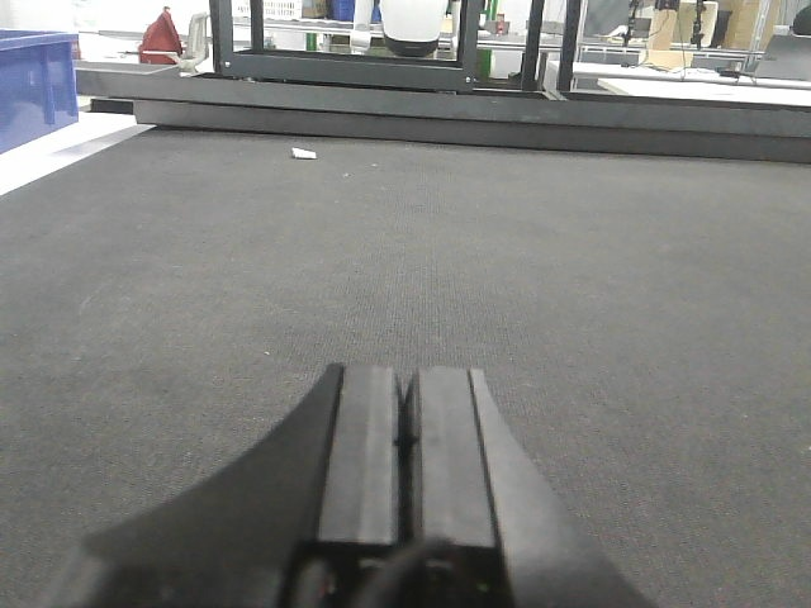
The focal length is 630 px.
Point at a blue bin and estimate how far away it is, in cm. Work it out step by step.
Position in the image: (32, 82)
Edges: (39, 32), (39, 137)
Span in pixels = 137 − 32 = 105 px
Actual span ≈ 14.4 cm
Distance = focal length × actual span ÷ span in pixels = 630 × 14.4 ÷ 105 = 86.4 cm
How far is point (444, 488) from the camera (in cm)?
8.4
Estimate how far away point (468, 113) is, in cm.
100.3
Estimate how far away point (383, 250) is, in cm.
57.3
